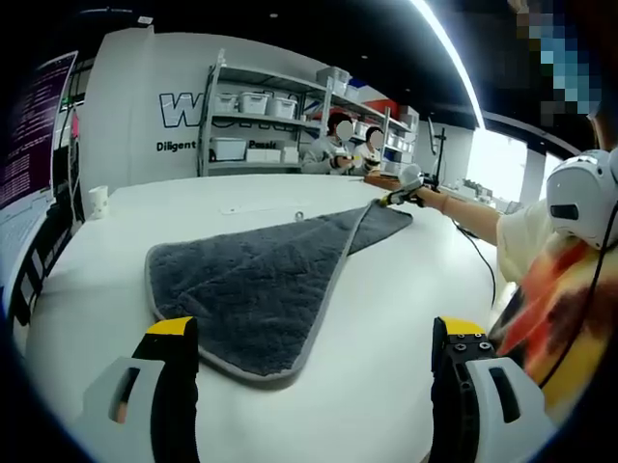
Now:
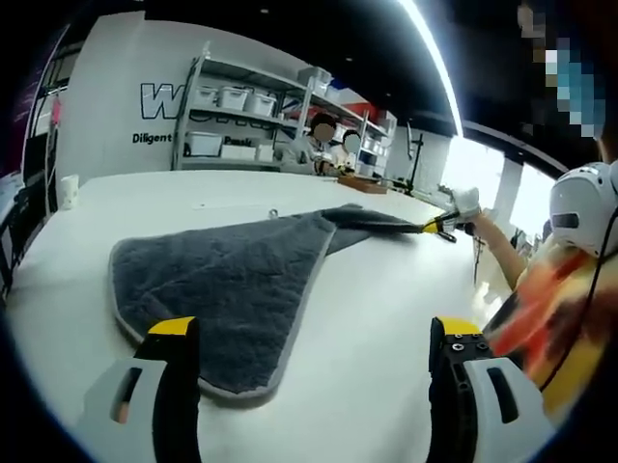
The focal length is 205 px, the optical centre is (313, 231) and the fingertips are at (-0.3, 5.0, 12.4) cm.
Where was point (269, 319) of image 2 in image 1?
[295, 313]
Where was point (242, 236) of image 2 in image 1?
[271, 239]
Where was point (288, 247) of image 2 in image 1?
[313, 247]
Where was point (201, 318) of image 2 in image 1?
[233, 315]
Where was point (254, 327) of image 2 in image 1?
[281, 320]
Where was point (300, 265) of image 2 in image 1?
[325, 263]
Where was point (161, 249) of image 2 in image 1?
[195, 253]
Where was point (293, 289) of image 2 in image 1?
[317, 286]
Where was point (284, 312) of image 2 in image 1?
[308, 306]
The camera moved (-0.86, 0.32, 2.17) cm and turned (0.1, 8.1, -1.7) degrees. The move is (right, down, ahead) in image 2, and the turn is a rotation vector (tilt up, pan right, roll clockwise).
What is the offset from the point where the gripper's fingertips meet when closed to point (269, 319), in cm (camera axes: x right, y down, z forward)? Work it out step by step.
Same point in image 1: (295, 313)
Lens distortion: small
With the camera's turn undone = (295, 313) rotated by (-0.1, -8.1, 1.7) degrees = (263, 314)
Disparity in x = 263 - 269 = -6 px, too small to triangulate
Depth by eye: about 18.9 cm
Right of the camera: about -4.3 cm
Down from the camera: about 8.9 cm
Offset = (right, down, depth) - fingertips = (-4.3, 8.9, 18.9) - (-0.3, 5.0, 12.4) = (-4.0, 3.9, 6.5) cm
If I closed now, would that point be between the fingertips? no
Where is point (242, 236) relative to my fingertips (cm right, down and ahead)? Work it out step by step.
Same point in image 1: (271, 239)
Lens distortion: small
With the camera's turn undone = (271, 239) rotated by (-0.1, -8.1, 1.7) degrees = (239, 238)
Disparity in x = 239 - 242 = -3 px, too small to triangulate
Depth by eye: about 34.2 cm
Right of the camera: about -12.2 cm
Down from the camera: about 1.0 cm
Offset = (right, down, depth) - fingertips = (-12.2, 1.0, 34.2) - (-0.3, 5.0, 12.4) = (-11.9, -4.0, 21.8) cm
If I closed now, would that point be between the fingertips? no
